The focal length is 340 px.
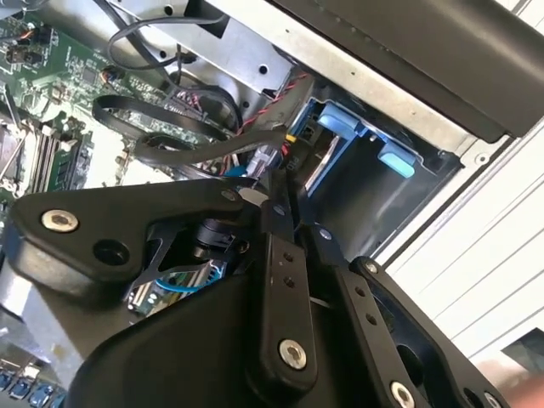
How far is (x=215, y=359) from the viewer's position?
65 mm

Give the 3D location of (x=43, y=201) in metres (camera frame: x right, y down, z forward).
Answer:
(-0.051, 0.000, 0.074)

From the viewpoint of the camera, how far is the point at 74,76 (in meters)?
0.297

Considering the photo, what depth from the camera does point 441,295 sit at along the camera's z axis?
1.213 ft

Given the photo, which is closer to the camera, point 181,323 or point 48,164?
point 181,323

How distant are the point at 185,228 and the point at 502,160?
29.9 centimetres

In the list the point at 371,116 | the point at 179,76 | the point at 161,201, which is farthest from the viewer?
the point at 179,76

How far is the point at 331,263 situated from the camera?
0.107m

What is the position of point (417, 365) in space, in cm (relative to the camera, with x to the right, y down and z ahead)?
(4.0, 4.5, 9.1)

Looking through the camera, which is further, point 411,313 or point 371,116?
point 371,116

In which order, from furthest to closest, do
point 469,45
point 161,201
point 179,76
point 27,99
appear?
point 27,99, point 179,76, point 469,45, point 161,201

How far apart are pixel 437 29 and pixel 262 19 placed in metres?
0.060

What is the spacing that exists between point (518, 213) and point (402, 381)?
317 mm

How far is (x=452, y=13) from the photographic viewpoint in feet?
0.366

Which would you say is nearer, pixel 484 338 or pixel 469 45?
pixel 469 45

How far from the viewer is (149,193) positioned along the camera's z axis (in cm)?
9.5

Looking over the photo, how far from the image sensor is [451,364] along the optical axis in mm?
85

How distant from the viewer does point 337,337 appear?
83mm

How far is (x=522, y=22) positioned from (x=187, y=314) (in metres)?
0.143

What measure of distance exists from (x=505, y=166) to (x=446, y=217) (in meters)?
0.066

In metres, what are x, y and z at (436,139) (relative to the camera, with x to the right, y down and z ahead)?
(0.065, -0.025, 0.131)

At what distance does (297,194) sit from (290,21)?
0.066m

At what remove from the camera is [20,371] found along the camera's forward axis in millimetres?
339
